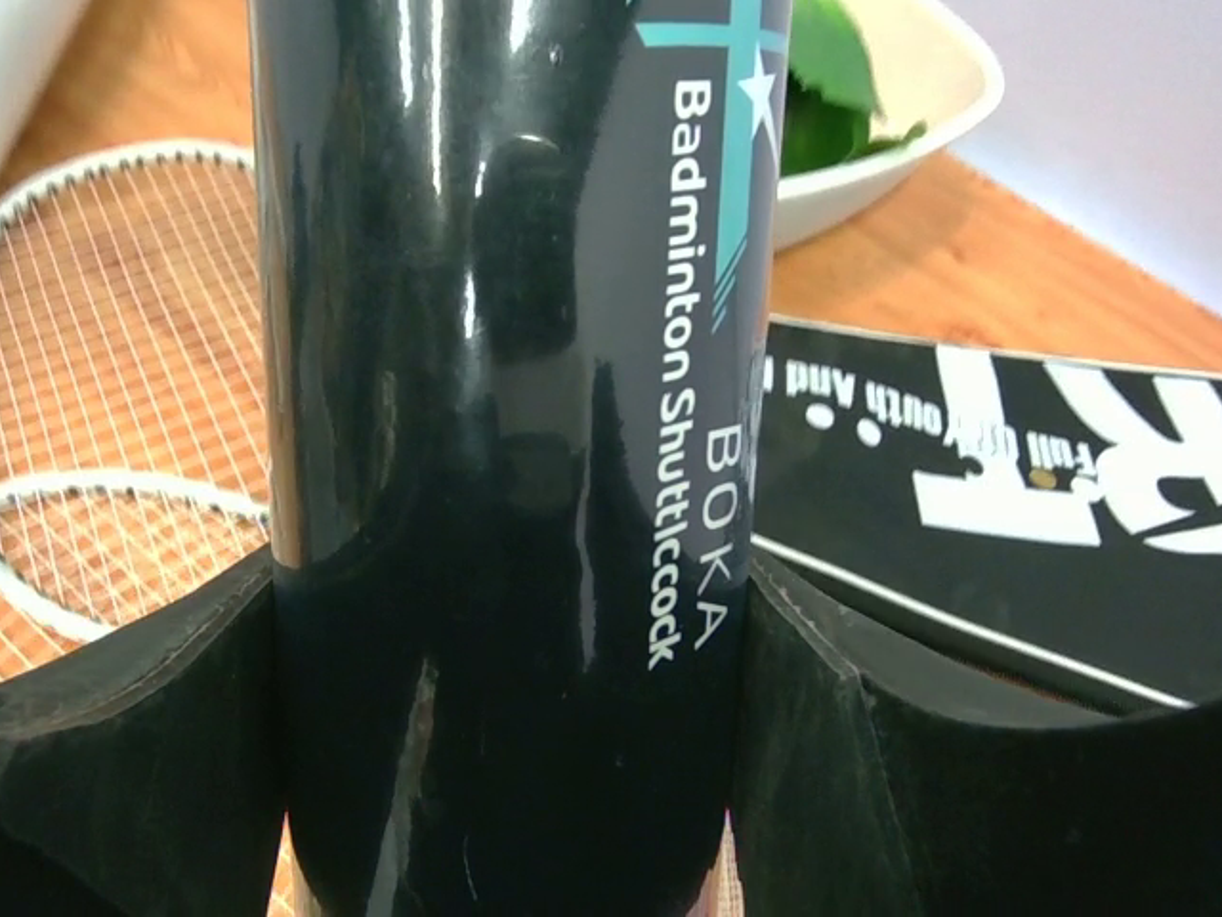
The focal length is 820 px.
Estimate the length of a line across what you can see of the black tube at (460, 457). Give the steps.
Physical size: about 5.7 cm
Edge pixels: (273, 457), (751, 457)
Apparent size = 751 - 273 = 478 px
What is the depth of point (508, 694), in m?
0.090
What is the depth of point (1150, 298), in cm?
48.7
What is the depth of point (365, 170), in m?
0.080
